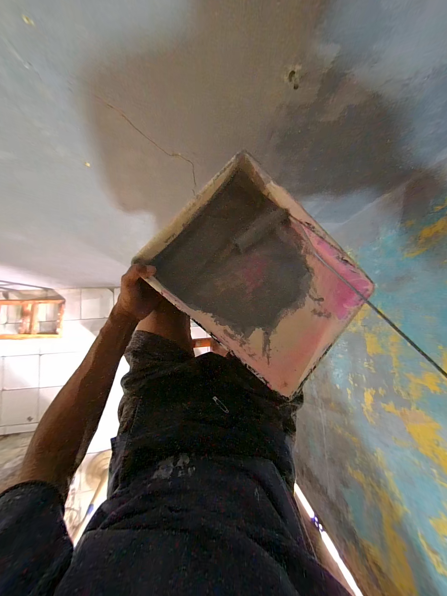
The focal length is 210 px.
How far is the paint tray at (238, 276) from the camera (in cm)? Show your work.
Edge pixels: (183, 208), (330, 349)
Physical size ≈ 37.4 cm
Apparent size = √((330 - 183)² + (349 - 208)²) = 204 px
Depth = focal length × physical size / apparent size = 210 × 37.4 / 204 = 38.5 cm
